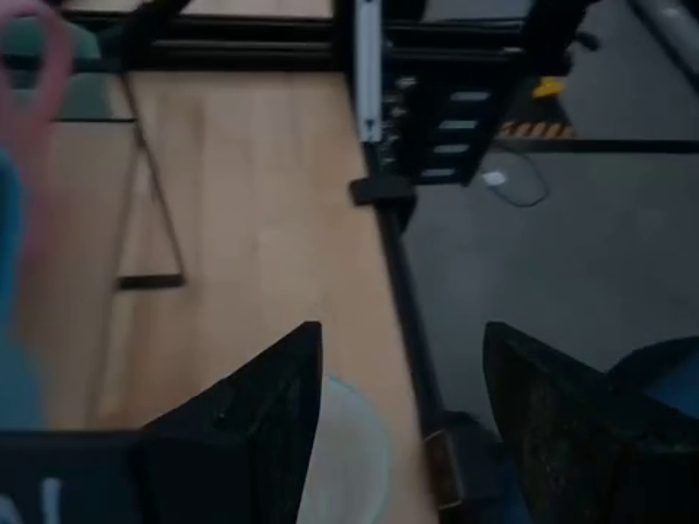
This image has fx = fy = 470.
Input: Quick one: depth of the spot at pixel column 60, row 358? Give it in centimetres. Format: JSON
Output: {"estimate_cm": 19.1}
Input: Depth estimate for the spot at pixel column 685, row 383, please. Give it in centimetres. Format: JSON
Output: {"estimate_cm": 52.3}
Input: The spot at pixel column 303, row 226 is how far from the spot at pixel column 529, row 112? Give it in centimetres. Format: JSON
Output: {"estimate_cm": 169.6}
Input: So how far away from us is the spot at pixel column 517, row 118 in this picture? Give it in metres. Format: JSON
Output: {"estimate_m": 1.807}
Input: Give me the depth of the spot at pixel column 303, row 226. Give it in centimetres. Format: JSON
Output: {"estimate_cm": 42.1}
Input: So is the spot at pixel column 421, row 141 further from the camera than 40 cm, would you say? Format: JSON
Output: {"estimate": true}
